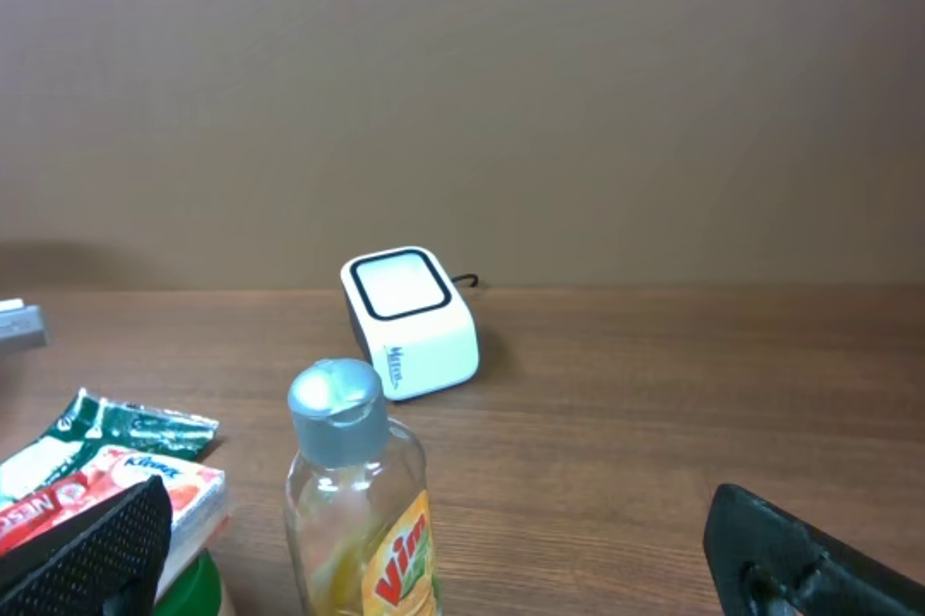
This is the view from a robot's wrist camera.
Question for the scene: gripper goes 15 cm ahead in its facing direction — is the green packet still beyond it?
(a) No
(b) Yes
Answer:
b
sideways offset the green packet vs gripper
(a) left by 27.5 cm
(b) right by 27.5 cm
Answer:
a
